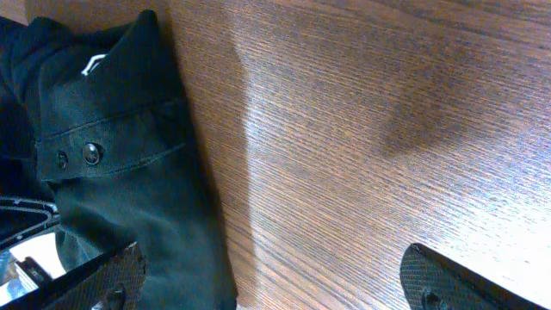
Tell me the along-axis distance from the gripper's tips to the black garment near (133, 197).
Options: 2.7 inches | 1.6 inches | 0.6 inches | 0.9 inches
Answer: 2.7 inches
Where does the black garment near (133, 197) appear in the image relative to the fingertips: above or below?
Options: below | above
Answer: above
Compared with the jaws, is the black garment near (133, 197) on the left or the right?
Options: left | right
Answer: left
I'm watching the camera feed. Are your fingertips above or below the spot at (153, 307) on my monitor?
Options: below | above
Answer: above
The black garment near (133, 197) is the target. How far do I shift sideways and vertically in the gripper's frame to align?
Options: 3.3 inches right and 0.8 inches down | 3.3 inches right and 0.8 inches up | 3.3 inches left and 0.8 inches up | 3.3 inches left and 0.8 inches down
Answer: 3.3 inches left and 0.8 inches down
